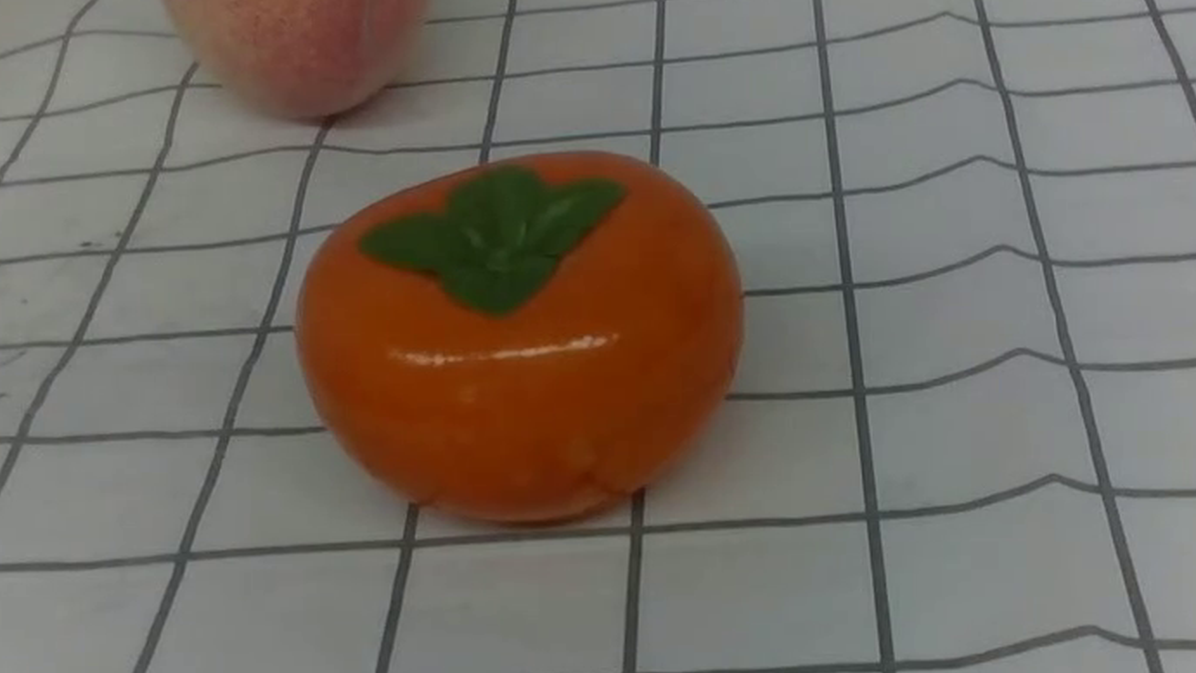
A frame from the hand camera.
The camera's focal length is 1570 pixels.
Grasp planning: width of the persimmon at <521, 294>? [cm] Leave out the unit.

8.5

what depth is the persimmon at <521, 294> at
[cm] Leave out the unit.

28.4

